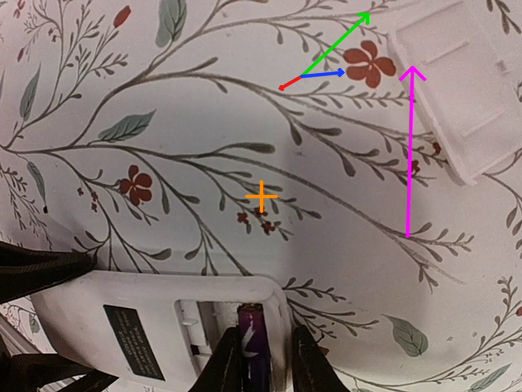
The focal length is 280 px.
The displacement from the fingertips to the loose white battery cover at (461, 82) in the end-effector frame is 6 centimeters to the right, 9 centimeters up and 1 centimeter forward.
